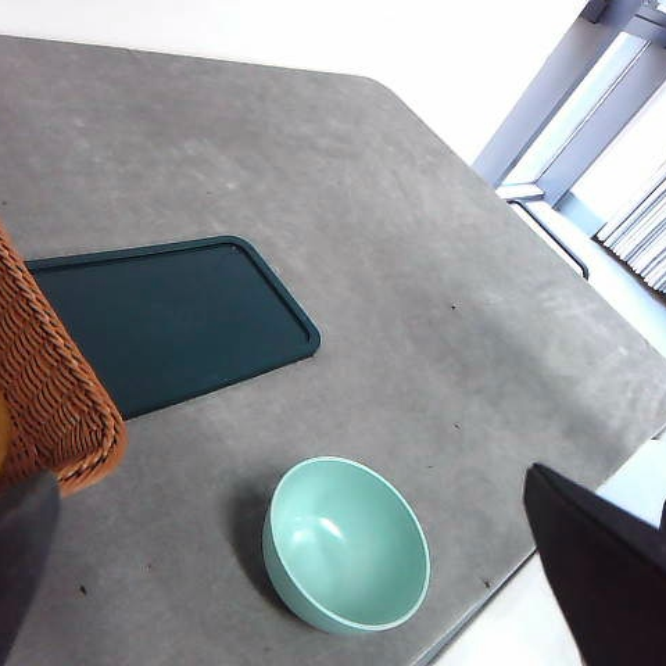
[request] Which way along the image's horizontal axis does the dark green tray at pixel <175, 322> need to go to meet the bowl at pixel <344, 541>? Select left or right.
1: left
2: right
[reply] 2
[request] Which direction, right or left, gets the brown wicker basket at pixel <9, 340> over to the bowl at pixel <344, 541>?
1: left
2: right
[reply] 2
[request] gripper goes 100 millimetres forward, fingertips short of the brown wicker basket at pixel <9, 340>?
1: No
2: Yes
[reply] 2
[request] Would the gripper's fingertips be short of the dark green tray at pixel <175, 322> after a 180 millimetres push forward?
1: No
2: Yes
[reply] 2
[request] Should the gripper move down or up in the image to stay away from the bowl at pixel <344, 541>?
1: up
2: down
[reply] 1
